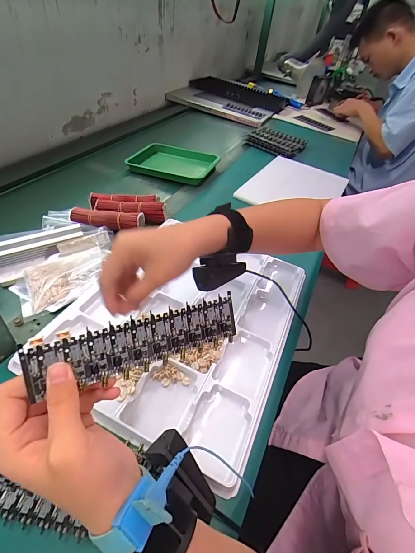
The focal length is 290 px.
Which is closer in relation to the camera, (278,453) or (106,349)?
(106,349)

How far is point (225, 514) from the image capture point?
10.40 inches

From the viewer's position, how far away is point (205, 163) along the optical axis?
0.801m

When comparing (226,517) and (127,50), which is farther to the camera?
(127,50)

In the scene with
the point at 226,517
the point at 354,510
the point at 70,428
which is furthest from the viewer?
the point at 226,517

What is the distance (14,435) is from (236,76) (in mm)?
2086

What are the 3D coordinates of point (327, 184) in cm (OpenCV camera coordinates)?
(32.9, -25.2, 79.3)

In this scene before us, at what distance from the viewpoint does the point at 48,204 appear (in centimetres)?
68.4

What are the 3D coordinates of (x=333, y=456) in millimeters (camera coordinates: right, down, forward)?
(111, 159, 256)

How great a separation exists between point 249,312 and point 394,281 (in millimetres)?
194

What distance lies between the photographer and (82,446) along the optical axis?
0.170 meters

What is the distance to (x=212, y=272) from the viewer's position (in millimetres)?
329

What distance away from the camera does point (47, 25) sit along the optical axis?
70.8cm

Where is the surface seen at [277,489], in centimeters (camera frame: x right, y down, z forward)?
(10.2, 30.9, 42.1)

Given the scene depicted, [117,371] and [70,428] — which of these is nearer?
[70,428]

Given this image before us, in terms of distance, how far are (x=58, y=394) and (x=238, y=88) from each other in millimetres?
1445

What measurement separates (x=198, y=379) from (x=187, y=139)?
0.972m

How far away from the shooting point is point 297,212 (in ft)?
1.188

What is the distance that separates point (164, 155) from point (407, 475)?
2.801 ft

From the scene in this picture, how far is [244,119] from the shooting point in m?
1.110

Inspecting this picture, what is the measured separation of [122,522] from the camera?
0.173 meters

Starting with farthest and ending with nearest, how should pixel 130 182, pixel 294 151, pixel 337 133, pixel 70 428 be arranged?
pixel 337 133, pixel 294 151, pixel 130 182, pixel 70 428

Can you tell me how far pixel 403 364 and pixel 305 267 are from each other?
11.77 inches
